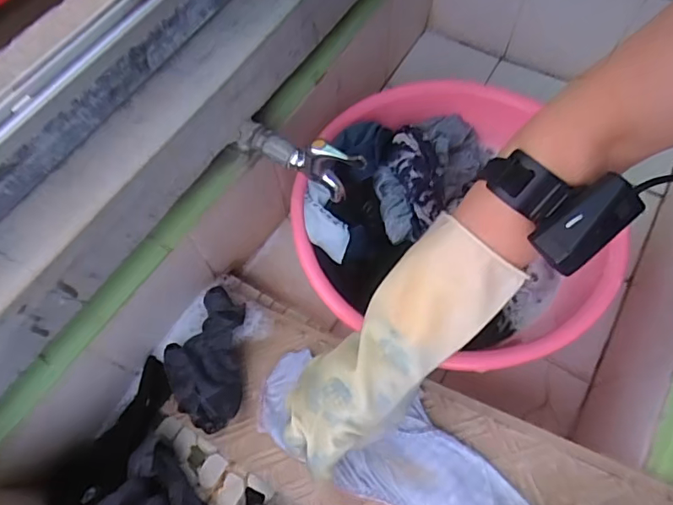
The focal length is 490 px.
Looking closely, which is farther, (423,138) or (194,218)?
(423,138)

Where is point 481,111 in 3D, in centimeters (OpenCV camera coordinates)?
(20.7, -20.5, 70.8)

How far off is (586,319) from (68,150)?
0.537 meters

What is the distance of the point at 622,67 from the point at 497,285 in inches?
6.76

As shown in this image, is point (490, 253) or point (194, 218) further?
point (194, 218)

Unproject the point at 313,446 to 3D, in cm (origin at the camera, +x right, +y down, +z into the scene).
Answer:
(-2.0, 15.4, 41.3)

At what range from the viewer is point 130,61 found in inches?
17.10

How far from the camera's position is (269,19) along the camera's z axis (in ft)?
1.692

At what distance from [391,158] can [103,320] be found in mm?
388

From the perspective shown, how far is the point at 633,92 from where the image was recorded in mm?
304

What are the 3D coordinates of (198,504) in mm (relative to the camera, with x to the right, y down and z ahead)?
(-139, 250, 511)

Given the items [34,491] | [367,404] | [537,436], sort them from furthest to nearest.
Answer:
[34,491] → [537,436] → [367,404]

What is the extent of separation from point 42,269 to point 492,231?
1.166ft

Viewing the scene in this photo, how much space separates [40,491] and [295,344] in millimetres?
319

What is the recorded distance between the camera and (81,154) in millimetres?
435

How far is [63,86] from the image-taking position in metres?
0.391

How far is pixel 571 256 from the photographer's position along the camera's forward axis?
334 mm

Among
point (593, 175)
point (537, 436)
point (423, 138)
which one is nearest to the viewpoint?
point (593, 175)

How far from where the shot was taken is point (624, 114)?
1.033 feet

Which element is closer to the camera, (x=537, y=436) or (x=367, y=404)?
(x=367, y=404)

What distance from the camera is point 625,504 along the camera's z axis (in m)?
0.419

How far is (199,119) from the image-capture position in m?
0.471

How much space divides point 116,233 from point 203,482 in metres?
0.290
